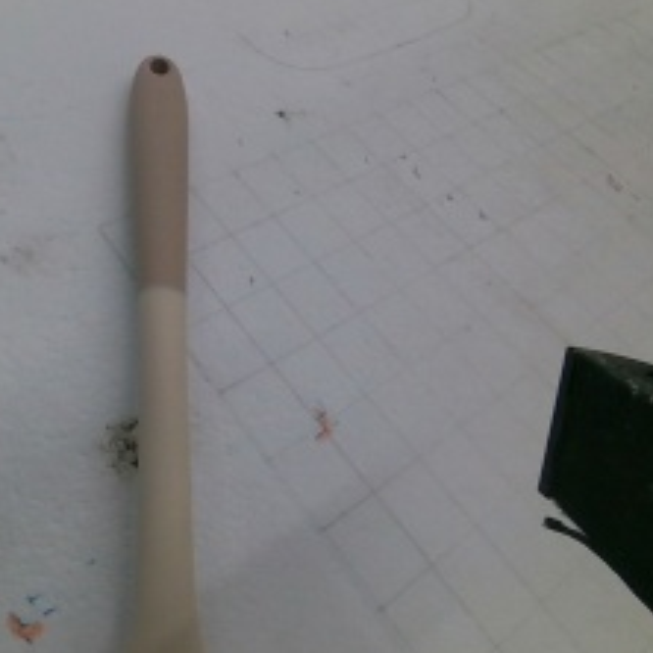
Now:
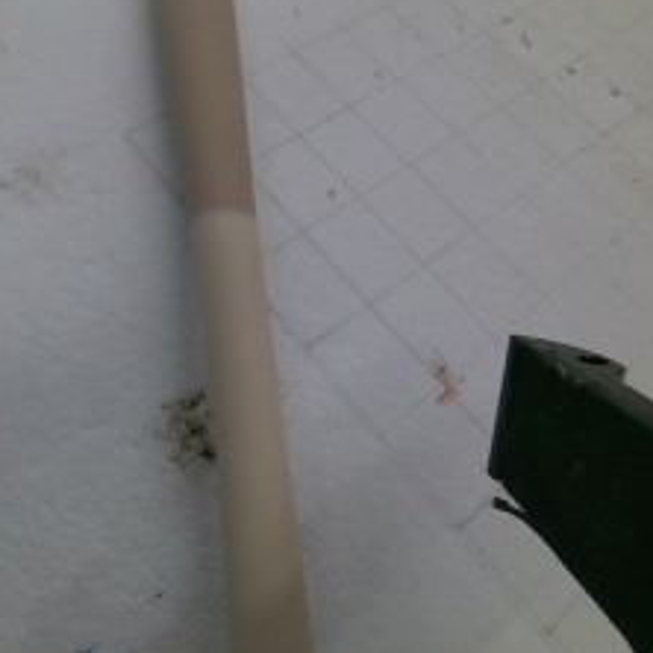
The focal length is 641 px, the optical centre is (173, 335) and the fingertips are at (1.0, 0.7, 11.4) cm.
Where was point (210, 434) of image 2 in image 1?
[138, 450]
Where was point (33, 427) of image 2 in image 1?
[10, 436]
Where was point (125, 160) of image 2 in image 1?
[96, 246]
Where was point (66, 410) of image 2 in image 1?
[35, 425]
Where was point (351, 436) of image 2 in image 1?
[247, 459]
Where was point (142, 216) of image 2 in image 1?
[105, 288]
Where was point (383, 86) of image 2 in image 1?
[301, 201]
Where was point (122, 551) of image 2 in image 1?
[67, 529]
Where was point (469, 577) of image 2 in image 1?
[325, 566]
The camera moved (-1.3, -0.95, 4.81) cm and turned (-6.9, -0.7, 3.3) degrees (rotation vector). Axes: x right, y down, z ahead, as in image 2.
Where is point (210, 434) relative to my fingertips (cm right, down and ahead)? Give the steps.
Same point in image 1: (138, 450)
Lens distortion: small
Corrected for the turn = (138, 450) rotated by (6.9, 0.7, -3.3) degrees = (151, 373)
Parallax in y = 373 - 434 = -61 px
Pixels from centre = 373 - 335 = 38 px
Depth = (focal length × move down - pixels from centre × move ahead) / parallax = (641 × (-0.95) - 38 × 4.81) / (-61) = (-608.95 - 182.78) / (-61) = -791.73 / (-61) = 13.0 cm
Right of the camera = (x - centre x) × depth / focal length = (210 - 173) × 13.0 / 641 = 0.8 cm
Down from the camera = (y - centre y) × depth / focal length = (434 - 335) × 13.0 / 641 = 2.0 cm
Offset = (right, down, depth) - fingertips = (0.8, 2.0, 13.0) - (1.0, 0.7, 11.4) = (-0.2, 1.3, 1.6) cm
Between the fingers? maybe
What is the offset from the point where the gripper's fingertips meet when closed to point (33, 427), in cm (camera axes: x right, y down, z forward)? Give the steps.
Same point in image 1: (10, 436)
Lens distortion: small
Corrected for the turn = (10, 436) rotated by (6.9, 0.7, -3.3) degrees = (24, 367)
Parallax in y = 367 - 427 = -60 px
Pixels from centre = 367 - 335 = 32 px
Depth = (focal length × move down - pixels from centre × move ahead) / parallax = (641 × (-0.95) - 32 × 4.81) / (-60) = (-608.95 - 153.92) / (-60) = -762.87 / (-60) = 12.7 cm
Right of the camera = (x - centre x) × depth / focal length = (33 - 173) × 12.7 / 641 = -2.8 cm
Down from the camera = (y - centre y) × depth / focal length = (427 - 335) × 12.7 / 641 = 1.8 cm
Offset = (right, down, depth) - fingertips = (-2.8, 1.8, 12.7) - (1.0, 0.7, 11.4) = (-3.8, 1.1, 1.3) cm
Between the fingers? maybe
